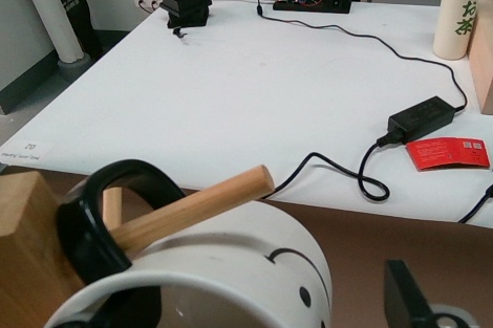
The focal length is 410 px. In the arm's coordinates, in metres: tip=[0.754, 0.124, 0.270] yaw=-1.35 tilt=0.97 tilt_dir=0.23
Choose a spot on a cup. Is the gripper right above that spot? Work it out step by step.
Cup: pixel (233, 261)
Going straight down, the gripper lands at: (273, 272)
Gap right in the picture ≈ -0.010 m
Gap up in the picture ≈ -0.014 m, ignoring height (the point only appears above the landing spot because of the viewpoint)
Picture right, in the arm's axes = (cos(yaw), sin(yaw)) = (cos(-1.35), sin(-1.35)) = (0.219, -0.976)
Picture up, in the arm's axes = (-sin(yaw), cos(yaw)) = (0.976, 0.219)
Move = gap right · picture right + gap up · picture up = -0.010 · (0.219, -0.976) + (-0.014) · (0.976, 0.219) = (-0.016, 0.007) m
Target = tip + move = (0.754, 0.124) + (-0.016, 0.007) = (0.738, 0.131) m
Distance to move = √((-0.016)² + 0.007²) = 0.017 m
Lined up (within 0.02 m)? 0.017 < 0.02, so yes
